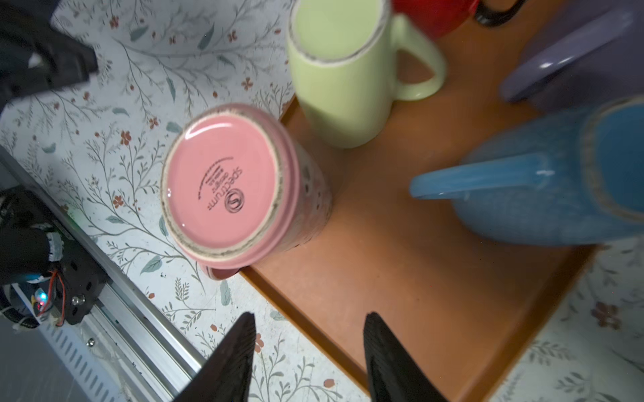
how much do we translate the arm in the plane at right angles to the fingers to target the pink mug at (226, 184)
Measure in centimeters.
left 4.4 cm / up 3.8 cm
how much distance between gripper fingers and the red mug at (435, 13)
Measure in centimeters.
~23.7 cm
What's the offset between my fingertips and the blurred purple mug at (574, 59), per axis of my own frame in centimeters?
right 15.7 cm / up 9.5 cm / forward 8.9 cm
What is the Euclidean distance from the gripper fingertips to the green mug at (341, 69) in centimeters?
~12.2 cm
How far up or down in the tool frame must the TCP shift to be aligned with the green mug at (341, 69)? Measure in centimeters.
up 9.0 cm
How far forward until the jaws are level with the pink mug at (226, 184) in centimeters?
~5.1 cm
